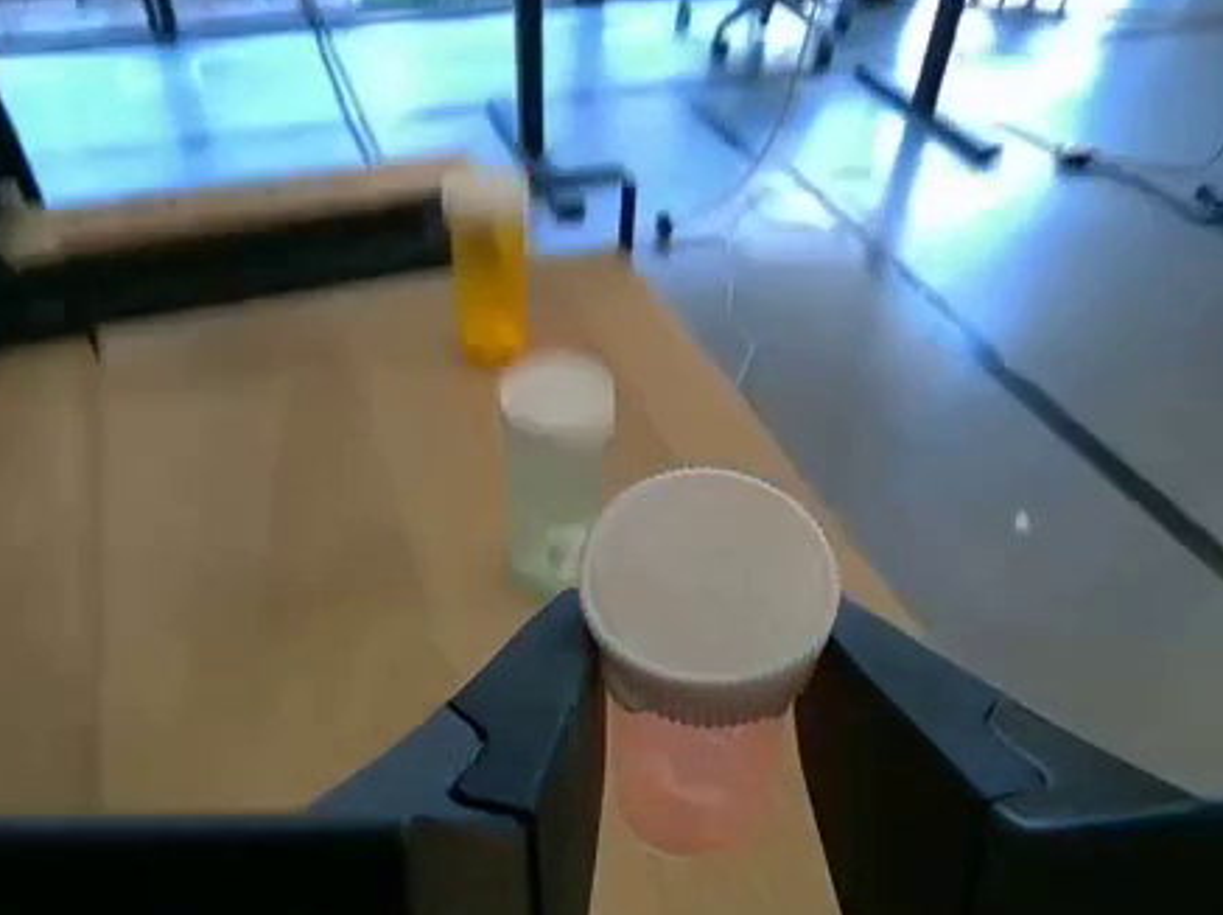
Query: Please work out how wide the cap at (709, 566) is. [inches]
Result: 1.0 in.
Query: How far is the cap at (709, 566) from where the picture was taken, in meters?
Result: 0.086 m.
